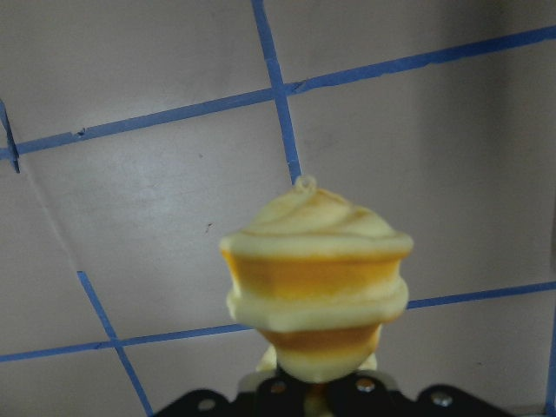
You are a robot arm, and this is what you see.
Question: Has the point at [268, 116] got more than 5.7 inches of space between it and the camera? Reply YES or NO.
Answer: YES

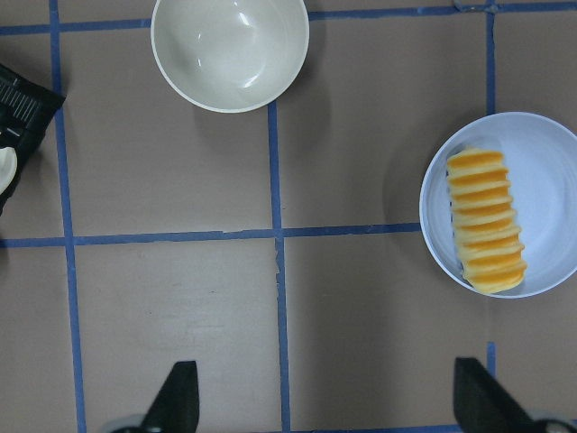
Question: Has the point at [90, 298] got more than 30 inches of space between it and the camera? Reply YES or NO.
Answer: NO

